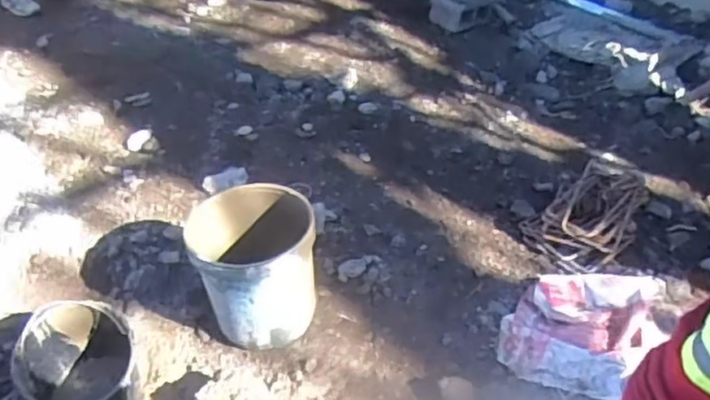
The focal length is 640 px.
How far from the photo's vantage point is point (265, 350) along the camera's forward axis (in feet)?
5.58

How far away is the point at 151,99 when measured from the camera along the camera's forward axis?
2692mm

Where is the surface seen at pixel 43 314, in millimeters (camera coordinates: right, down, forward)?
(-733, 269, 1502)

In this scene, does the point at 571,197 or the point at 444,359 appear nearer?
the point at 444,359

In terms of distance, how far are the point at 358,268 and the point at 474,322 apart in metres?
0.38

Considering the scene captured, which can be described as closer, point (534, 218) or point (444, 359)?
point (444, 359)

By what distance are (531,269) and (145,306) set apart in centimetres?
119.5

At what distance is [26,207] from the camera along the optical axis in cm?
213.2

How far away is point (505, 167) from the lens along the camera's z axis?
2664 mm

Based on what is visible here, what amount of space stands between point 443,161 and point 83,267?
1.45 m

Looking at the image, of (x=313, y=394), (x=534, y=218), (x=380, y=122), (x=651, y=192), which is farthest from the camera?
(x=380, y=122)

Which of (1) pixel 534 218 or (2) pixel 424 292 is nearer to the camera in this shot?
(2) pixel 424 292

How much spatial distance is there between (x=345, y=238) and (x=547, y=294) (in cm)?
64.7

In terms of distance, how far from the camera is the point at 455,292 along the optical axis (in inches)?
75.43

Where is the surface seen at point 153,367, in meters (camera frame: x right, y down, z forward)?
(-0.529, 0.439, 1.680)

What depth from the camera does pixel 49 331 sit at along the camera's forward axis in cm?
152.7

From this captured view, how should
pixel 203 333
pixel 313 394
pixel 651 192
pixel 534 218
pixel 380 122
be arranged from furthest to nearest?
pixel 380 122, pixel 651 192, pixel 534 218, pixel 203 333, pixel 313 394

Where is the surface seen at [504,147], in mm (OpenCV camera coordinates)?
(657, -231, 2815)

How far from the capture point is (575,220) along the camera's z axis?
2203 mm

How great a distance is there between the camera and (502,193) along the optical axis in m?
2.46

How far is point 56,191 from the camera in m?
2.25

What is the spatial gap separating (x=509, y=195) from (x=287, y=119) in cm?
96.4

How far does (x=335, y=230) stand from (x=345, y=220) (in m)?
0.06
